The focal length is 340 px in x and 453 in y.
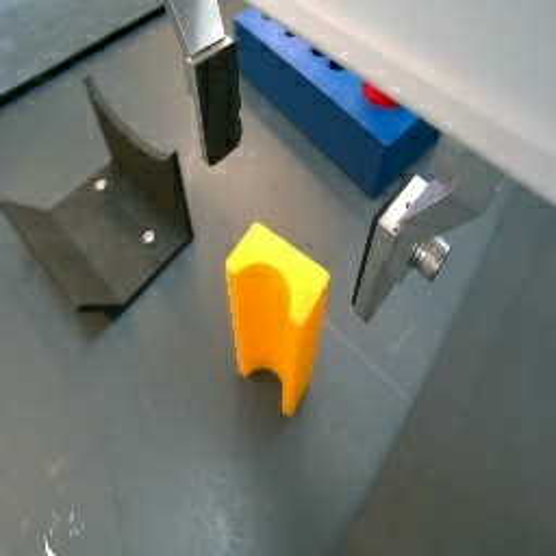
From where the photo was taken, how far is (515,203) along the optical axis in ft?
1.041

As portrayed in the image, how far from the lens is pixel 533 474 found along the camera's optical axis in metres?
0.161

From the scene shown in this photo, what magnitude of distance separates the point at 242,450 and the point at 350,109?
0.796 ft

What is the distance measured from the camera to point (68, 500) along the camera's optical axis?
21.6cm

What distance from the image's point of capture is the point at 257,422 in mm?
239

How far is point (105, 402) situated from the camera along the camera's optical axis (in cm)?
24.4

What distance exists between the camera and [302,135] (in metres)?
0.377

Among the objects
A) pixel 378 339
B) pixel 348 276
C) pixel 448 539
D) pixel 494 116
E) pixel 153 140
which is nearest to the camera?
pixel 494 116

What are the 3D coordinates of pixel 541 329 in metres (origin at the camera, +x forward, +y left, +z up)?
(0.212, -0.170, -0.024)

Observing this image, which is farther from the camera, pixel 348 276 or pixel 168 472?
pixel 348 276

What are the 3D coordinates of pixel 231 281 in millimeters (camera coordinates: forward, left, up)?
(176, 21, -1)

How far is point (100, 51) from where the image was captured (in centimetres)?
45.3

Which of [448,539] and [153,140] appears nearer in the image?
[448,539]

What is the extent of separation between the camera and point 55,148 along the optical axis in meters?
0.365

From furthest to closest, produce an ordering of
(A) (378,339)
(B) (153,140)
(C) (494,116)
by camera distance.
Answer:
(B) (153,140), (A) (378,339), (C) (494,116)

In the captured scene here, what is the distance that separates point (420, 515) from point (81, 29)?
1.754 ft

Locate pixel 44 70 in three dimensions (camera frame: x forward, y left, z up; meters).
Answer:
(0.413, 0.279, 0.191)

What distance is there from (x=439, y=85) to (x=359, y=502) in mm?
203

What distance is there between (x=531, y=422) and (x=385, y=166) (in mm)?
194

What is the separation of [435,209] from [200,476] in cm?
19.5

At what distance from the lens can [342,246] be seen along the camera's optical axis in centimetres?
30.9

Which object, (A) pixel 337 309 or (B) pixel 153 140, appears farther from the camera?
(B) pixel 153 140

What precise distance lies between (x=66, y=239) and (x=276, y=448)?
225 millimetres
